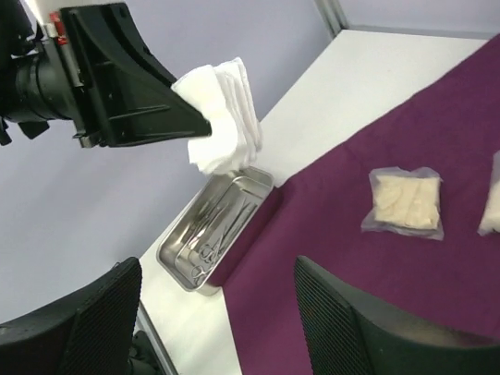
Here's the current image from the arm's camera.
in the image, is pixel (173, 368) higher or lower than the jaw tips Lower.
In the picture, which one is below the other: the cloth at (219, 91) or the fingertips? The fingertips.
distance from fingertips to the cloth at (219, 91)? Around 13.4 cm.
